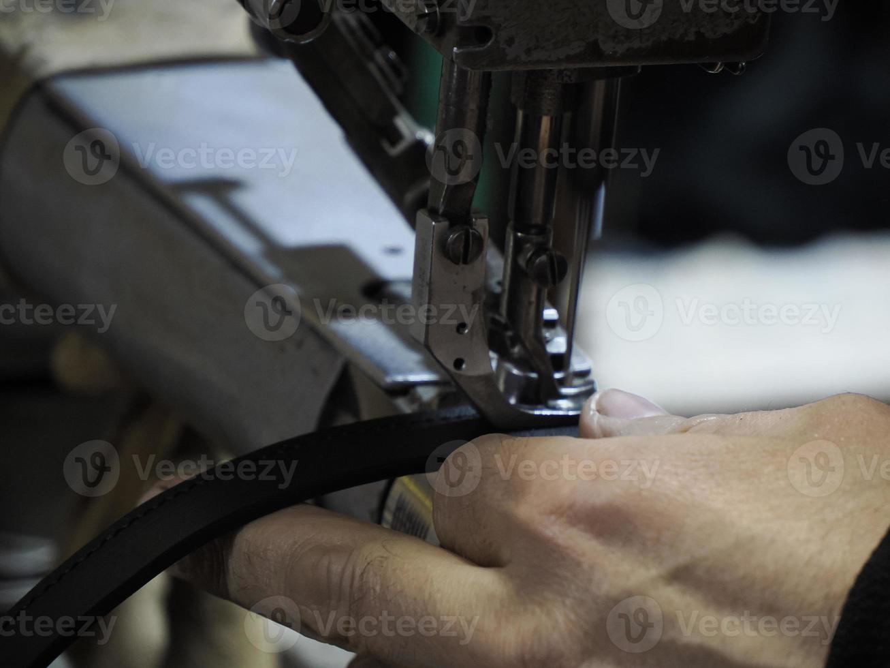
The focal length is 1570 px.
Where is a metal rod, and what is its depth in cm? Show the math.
Location: (590, 193)
Opposite edges: (563, 383), (603, 81)
Apparent size = √((603 − 563)² + (383 − 81)²) = 305 px
Real size ≈ 6.0 cm
Depth = focal length × real size / apparent size = 1570 × 6.0 / 305 = 30.9 cm
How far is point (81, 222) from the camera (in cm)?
40.8
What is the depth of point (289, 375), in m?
0.350
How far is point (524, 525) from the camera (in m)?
0.279
